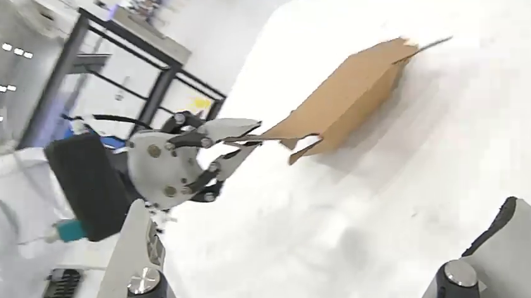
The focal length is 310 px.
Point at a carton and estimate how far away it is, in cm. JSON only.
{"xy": [345, 100], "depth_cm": 29.5}
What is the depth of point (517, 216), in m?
0.097
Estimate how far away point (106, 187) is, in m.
0.199
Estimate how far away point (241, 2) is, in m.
3.695
